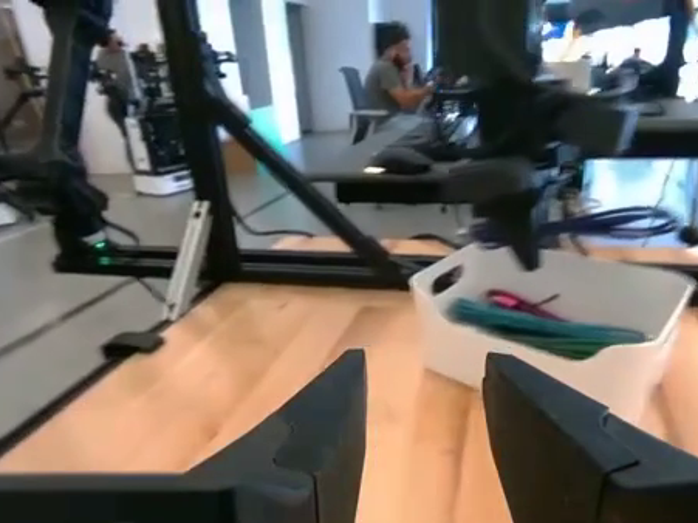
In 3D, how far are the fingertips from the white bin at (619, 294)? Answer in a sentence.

Right now, the white bin at (619, 294) is 37.9 cm from the gripper tips.

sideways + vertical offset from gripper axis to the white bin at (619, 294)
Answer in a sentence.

The alignment correction needed for the white bin at (619, 294) in the gripper's own frame is 19.4 cm to the right and 10.7 cm down.

